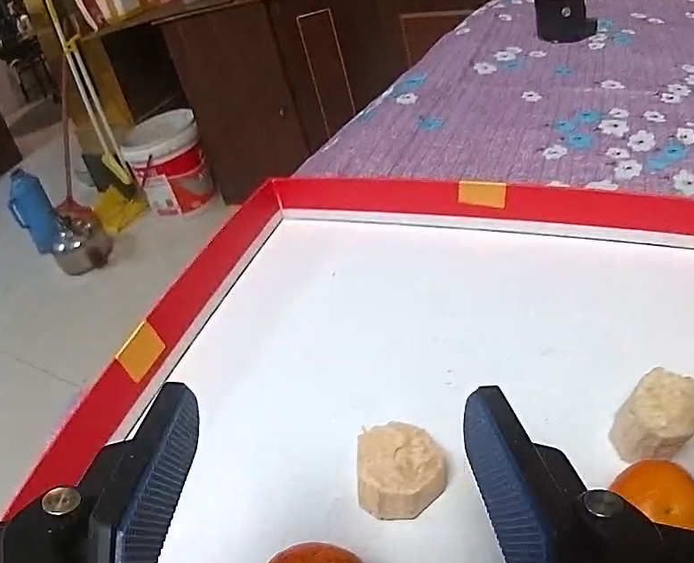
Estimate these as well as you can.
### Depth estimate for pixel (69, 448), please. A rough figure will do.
19 cm.

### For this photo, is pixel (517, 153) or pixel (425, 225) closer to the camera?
Pixel (425, 225).

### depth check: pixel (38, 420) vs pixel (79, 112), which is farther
Pixel (79, 112).

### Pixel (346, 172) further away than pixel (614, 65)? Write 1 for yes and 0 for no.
0

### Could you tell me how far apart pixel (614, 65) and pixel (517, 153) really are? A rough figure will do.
21 cm.

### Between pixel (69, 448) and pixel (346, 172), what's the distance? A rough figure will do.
25 cm.

